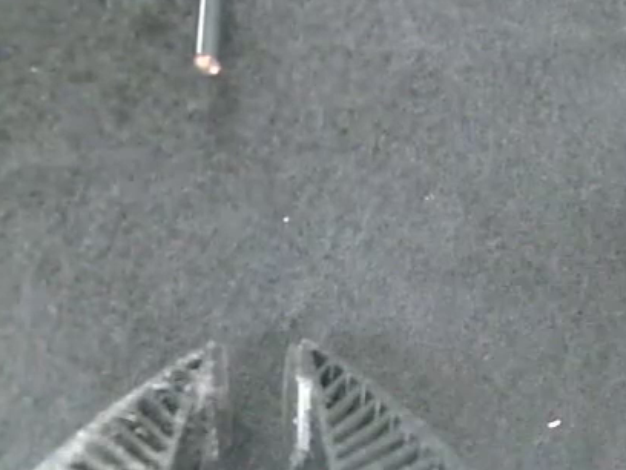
* **range to the surface at x=298, y=99:** 14.3 cm
* **distance from camera to the surface at x=157, y=370:** 13.2 cm
* **camera-to-surface at x=263, y=234 distance:** 13.9 cm
* **the surface at x=373, y=129 range from camera:** 14.6 cm
* **point-to-point distance the surface at x=416, y=315–the surface at x=582, y=307:** 3.8 cm
* **the surface at x=511, y=426 distance to camera:** 14.7 cm
* **the surface at x=416, y=315 depth estimate:** 14.5 cm
* **depth at the surface at x=582, y=307:** 15.3 cm
